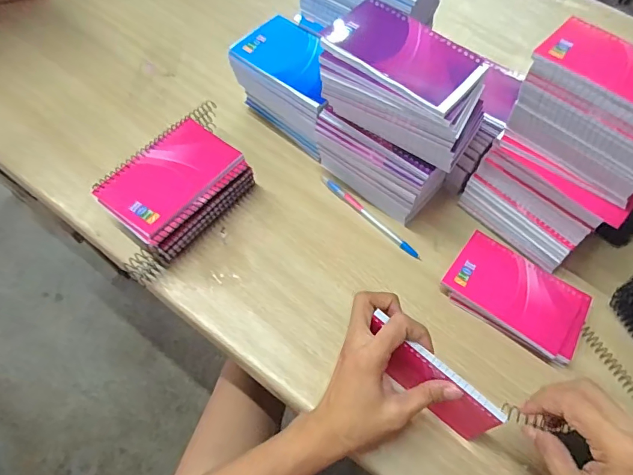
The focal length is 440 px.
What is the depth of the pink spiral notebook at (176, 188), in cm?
45.8
